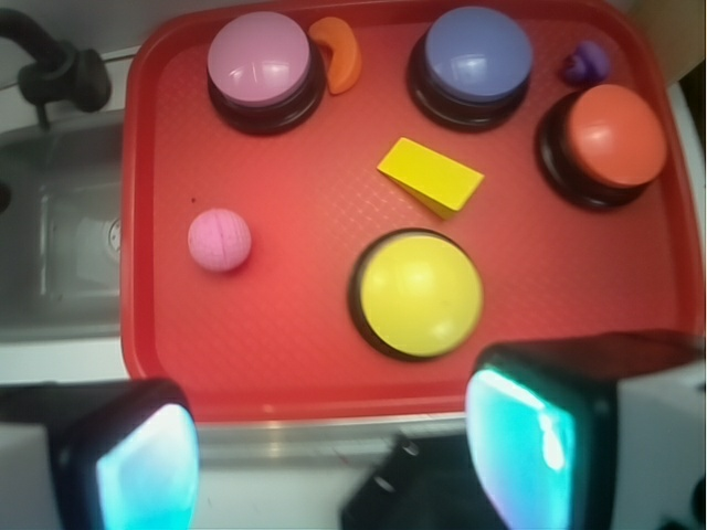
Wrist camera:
- Depth estimate for the pink button, please. Answer in centimetres. Write numbers in words. Don't guess: give "skip" if it isn't shown.
- twenty-six centimetres
- Depth of point (466, 19) from the viewer (centimetres)? Write numbers in words.
- twenty-six centimetres
- Depth reading at the red tray located at (298, 374) (centimetres)? Write numbers in words. Don't guess: give "skip" if it isn't shown.
- twenty-seven centimetres
- What's the straight distance from point (626, 29) over to point (65, 57) (centimetres)? Write numbers in words.
- forty-seven centimetres
